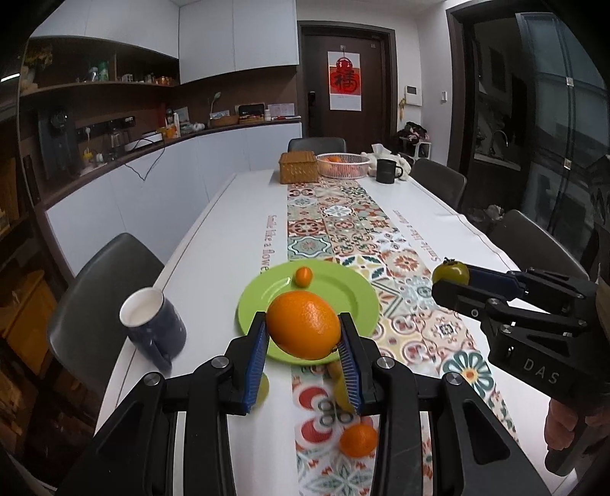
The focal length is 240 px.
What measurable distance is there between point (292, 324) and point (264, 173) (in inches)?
44.74

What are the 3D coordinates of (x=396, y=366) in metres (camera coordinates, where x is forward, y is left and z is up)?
(0.072, -0.033, -0.038)

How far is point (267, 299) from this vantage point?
383 mm

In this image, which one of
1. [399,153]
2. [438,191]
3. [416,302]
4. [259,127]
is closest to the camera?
[416,302]

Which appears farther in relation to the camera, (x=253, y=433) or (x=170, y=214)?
(x=170, y=214)

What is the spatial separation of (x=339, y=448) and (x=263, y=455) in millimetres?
85

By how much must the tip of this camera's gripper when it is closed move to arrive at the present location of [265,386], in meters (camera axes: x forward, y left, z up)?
(0.105, 0.042, -0.109)

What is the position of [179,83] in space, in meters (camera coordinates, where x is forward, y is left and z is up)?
(1.429, 1.095, 1.566)

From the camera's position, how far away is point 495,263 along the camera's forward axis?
1.446ft

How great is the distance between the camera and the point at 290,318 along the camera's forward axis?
0.305 ft

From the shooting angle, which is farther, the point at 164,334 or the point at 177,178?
the point at 177,178

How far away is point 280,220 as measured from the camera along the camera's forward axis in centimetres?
64.7

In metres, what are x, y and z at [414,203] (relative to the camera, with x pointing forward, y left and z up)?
(0.738, -0.394, 0.195)

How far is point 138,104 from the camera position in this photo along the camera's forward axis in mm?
1230

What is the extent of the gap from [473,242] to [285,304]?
0.65 metres

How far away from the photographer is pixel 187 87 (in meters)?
1.58

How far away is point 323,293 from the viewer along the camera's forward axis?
1.294 feet

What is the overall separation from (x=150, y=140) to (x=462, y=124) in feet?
7.34

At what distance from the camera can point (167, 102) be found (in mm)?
1635

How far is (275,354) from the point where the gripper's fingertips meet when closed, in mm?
180

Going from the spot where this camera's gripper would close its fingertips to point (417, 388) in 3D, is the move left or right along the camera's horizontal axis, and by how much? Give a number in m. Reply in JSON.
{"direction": "right", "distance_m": 0.039}

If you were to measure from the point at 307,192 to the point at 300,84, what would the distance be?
1.61m

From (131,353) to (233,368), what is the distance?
356 mm

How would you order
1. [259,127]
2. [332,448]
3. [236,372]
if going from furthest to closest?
[259,127] → [332,448] → [236,372]

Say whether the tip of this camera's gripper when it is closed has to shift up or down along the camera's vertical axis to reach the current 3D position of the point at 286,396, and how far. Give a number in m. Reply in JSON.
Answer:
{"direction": "down", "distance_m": 0.134}

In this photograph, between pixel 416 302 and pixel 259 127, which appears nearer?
pixel 416 302

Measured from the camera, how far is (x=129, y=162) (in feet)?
2.77
